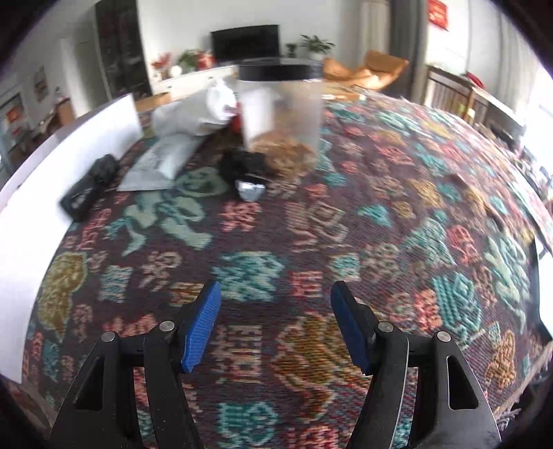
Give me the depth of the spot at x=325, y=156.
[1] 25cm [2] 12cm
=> 1
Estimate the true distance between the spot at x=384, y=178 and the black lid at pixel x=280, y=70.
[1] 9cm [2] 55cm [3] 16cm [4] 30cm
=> 3
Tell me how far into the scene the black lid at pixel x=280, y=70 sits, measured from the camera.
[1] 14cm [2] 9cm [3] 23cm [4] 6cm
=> 1
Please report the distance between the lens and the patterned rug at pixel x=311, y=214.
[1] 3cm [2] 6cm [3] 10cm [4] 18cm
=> 4
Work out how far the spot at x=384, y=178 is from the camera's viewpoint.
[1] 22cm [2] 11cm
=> 1
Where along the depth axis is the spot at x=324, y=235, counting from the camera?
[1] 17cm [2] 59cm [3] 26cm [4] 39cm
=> 1
